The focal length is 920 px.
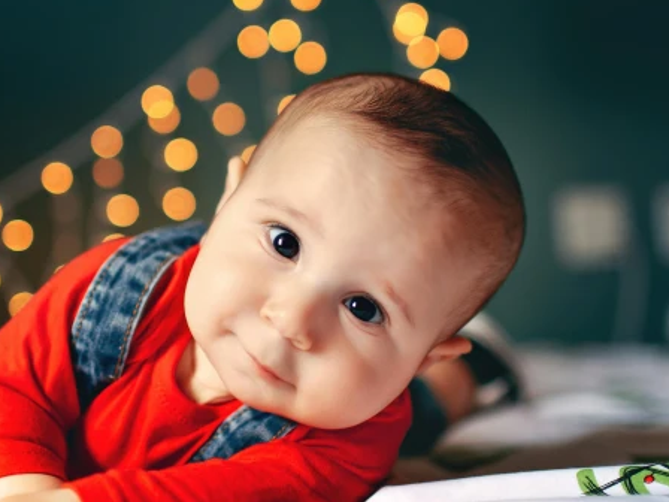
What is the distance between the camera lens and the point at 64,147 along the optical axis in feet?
6.91

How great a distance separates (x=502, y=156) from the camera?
76 cm

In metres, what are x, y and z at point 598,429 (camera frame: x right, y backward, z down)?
(0.33, -1.18, 0.23)

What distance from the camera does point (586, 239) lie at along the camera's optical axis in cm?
249

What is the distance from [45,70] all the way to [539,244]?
1.33m

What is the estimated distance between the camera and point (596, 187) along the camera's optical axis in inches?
97.7

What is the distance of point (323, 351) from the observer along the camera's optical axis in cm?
69

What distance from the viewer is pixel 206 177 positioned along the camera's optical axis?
7.35 feet

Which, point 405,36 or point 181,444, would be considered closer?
point 181,444

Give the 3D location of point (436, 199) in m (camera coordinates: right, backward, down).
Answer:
(0.08, -0.71, -0.04)

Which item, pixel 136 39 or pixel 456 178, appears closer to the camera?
pixel 456 178

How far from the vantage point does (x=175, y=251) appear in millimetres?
865

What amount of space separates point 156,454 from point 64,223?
55.4 inches

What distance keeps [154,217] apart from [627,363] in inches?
44.1

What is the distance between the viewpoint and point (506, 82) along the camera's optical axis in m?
2.44

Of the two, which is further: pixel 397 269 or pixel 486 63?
pixel 486 63

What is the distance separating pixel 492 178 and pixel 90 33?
1.63 meters

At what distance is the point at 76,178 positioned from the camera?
2.12 m

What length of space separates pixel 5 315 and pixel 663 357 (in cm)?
147

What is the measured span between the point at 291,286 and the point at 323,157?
11cm

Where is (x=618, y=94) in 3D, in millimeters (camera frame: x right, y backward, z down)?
(760, -2497, -417)
